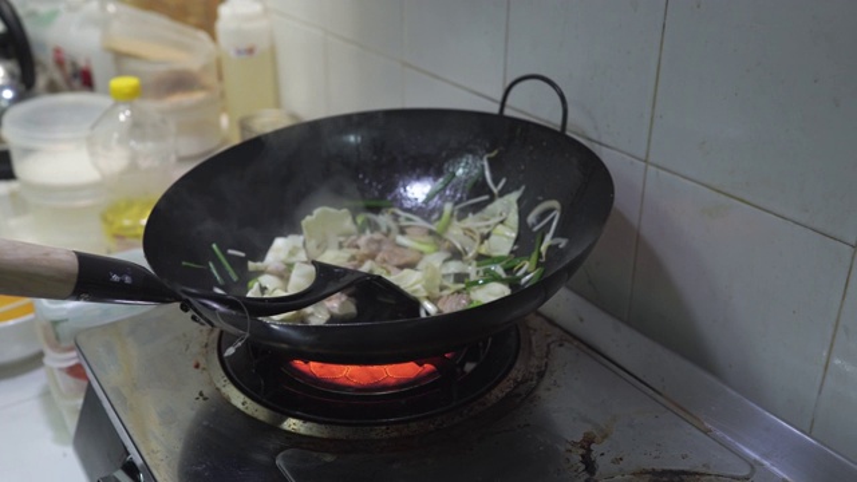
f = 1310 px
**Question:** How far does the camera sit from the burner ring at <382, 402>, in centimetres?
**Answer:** 95.9 cm

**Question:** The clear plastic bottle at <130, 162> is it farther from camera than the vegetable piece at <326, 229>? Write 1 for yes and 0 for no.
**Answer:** 1

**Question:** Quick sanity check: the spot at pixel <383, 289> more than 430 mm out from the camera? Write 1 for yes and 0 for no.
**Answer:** 1

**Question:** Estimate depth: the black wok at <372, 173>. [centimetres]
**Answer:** 114.0 cm

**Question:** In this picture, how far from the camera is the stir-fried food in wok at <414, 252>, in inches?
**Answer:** 42.7 in

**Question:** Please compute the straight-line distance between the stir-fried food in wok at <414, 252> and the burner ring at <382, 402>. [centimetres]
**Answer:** 16.7 cm

